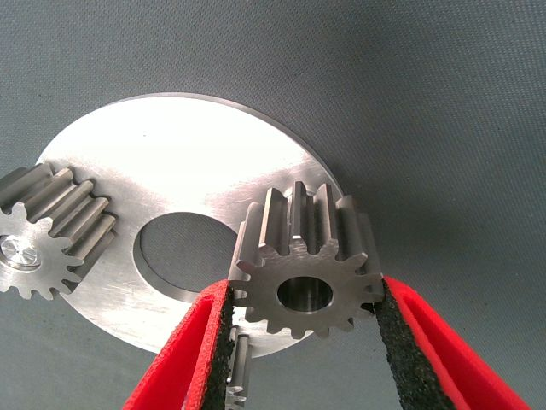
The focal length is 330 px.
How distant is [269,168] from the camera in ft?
0.386

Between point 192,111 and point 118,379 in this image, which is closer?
point 192,111

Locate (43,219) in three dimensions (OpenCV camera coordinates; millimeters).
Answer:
(-71, 2, 100)

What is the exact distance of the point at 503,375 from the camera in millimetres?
184

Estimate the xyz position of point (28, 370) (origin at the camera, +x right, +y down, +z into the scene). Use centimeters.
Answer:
(-15.3, 9.9, 20.2)

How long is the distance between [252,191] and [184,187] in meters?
0.025

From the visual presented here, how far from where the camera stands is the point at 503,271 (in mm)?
147

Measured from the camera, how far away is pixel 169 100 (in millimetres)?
107

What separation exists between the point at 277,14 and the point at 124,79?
0.055 metres

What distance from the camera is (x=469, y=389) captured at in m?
0.064

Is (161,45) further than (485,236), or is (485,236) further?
(485,236)

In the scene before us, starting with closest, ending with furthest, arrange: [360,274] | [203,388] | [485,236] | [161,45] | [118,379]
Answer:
1. [203,388]
2. [360,274]
3. [161,45]
4. [485,236]
5. [118,379]

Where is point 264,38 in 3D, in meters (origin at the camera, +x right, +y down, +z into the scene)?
(-0.003, -0.055, 0.103)

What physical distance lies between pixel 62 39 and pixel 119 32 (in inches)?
0.78

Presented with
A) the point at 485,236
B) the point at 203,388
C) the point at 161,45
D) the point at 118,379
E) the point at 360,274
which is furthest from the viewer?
the point at 118,379

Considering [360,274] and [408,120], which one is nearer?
[360,274]

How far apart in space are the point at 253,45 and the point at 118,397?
22.5cm

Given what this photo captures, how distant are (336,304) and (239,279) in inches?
1.06

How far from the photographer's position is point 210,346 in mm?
68

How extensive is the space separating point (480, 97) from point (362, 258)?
76 millimetres

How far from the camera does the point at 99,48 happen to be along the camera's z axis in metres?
0.107

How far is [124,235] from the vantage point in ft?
0.441

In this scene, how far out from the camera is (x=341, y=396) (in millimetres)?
199
